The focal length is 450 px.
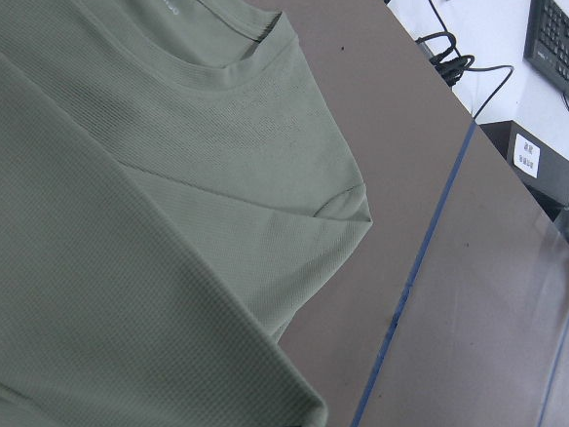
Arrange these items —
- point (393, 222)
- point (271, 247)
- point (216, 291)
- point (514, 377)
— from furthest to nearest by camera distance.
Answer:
point (514, 377)
point (393, 222)
point (271, 247)
point (216, 291)

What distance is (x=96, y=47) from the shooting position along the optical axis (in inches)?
11.72

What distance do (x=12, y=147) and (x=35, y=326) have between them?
95 millimetres

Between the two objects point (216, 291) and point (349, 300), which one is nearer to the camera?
point (216, 291)

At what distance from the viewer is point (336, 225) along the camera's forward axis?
1.372ft

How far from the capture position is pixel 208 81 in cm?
34.6

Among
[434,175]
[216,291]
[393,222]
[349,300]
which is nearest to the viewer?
[216,291]

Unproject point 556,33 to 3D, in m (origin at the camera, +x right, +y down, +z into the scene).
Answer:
(0.527, -0.348, 0.883)

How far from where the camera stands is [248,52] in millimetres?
370

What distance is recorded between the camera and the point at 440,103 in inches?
20.76

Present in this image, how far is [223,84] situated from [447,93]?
30.2 cm

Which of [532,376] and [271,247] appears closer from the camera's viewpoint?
[271,247]

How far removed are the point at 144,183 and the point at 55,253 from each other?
0.339 feet

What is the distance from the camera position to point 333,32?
425 millimetres

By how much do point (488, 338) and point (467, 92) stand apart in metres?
0.37

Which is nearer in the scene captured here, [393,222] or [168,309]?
[168,309]

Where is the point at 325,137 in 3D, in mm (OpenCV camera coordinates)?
(38, -70, 423)

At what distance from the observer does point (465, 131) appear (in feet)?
1.83

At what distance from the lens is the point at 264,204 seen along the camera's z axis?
0.38m

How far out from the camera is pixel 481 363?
0.59 metres

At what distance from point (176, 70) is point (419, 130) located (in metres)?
0.29

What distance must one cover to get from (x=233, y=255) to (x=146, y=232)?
0.16 metres

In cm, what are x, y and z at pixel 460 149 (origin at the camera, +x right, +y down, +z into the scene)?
(21.3, -7.7, 55.3)
